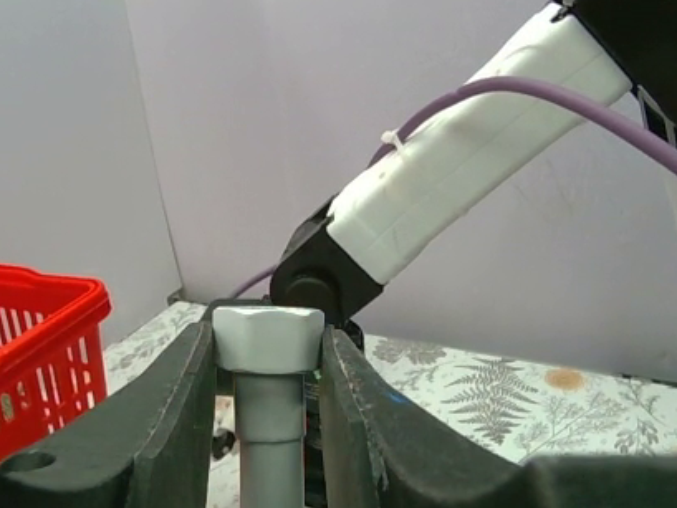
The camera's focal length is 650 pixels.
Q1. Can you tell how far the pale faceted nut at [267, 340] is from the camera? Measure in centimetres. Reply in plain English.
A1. The image puts the pale faceted nut at [267, 340] at a depth of 13.1 cm.

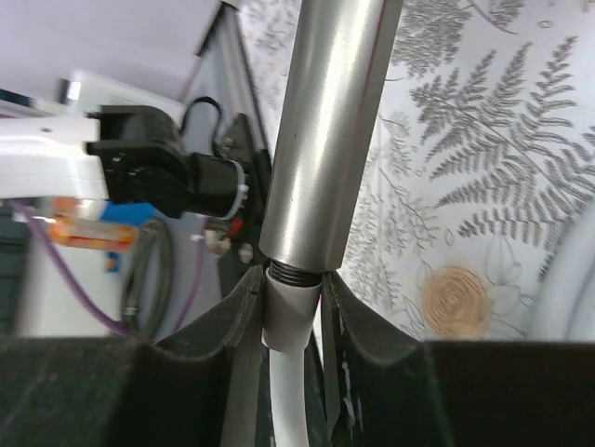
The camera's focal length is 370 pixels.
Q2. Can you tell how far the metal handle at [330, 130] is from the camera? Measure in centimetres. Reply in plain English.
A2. The image puts the metal handle at [330, 130] at a depth of 11.2 cm.

